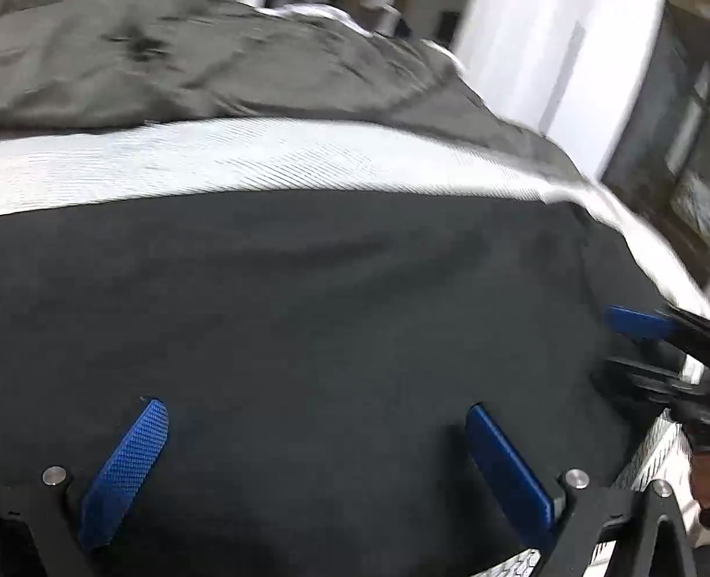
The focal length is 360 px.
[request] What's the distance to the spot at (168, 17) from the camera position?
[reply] about 49.7 centimeters
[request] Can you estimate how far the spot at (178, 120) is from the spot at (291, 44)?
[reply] about 31.6 centimeters
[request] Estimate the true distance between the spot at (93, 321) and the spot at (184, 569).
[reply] about 13.6 centimeters
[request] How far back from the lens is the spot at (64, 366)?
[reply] about 13.1 centimeters
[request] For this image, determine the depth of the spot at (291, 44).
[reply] about 60.4 centimeters
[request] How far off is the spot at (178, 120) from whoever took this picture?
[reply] about 46.2 centimeters
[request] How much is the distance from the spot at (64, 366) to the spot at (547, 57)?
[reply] about 282.8 centimeters
